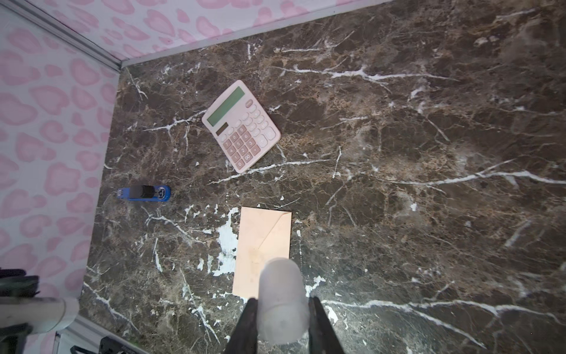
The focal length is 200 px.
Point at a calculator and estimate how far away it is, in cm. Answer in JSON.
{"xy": [236, 119], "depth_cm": 41.6}
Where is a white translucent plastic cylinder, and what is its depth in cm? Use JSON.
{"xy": [281, 299], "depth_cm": 8.6}
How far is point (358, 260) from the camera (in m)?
0.323
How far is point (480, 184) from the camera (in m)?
0.279
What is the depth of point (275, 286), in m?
0.092
